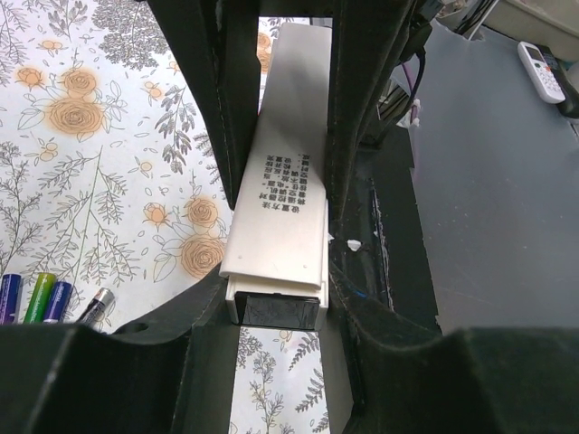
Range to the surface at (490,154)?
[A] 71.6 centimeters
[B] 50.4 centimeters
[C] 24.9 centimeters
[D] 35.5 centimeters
B
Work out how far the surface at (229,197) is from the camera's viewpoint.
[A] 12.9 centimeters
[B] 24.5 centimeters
A
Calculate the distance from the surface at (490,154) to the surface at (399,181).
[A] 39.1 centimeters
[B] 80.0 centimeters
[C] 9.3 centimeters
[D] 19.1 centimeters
D
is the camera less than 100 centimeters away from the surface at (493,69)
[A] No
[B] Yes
B
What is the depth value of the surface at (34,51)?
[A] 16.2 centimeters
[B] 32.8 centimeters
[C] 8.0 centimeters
B
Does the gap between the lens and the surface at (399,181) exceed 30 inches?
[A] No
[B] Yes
A
